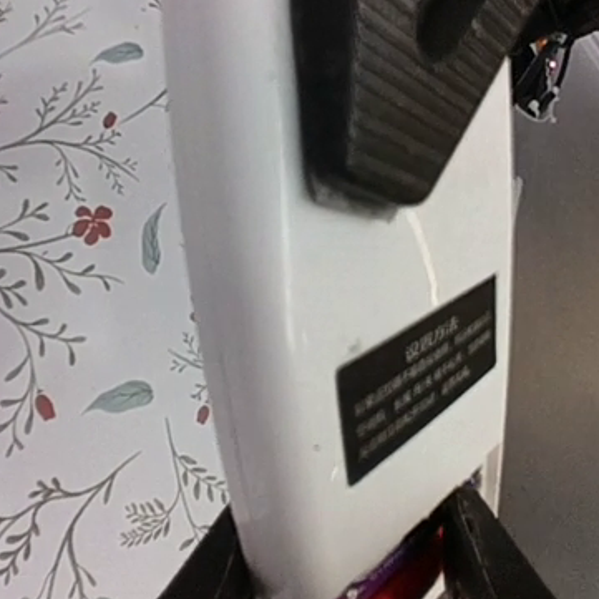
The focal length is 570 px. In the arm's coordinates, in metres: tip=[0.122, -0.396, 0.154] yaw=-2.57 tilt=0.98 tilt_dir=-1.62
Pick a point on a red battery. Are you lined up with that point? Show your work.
Red battery: pixel (385, 594)
Where the gripper would land if lowered vertically: (357, 517)
Error right in the image: about -0.006 m (measured parallel to the ground, though from here the point appears right of the landing spot)
Error up in the image: about -0.010 m
Image right, in the arm's axes = (cos(yaw), sin(yaw)) = (cos(-2.57), sin(-2.57)) = (-0.841, -0.541)
Image up, in the arm's axes = (-sin(yaw), cos(yaw)) = (0.541, -0.841)
Move = error right * image right + error up * image up = -0.006 * (-0.841, -0.541) + (-0.010) * (0.541, -0.841) = (0.000, 0.012) m
Goal = tip + move = (0.122, -0.396) + (0.000, 0.012) = (0.122, -0.384) m
Distance to move = sqrt(0.000^2 + 0.012^2) = 0.012 m
Lined up (within 0.02 m)? 0.012 < 0.02, so yes
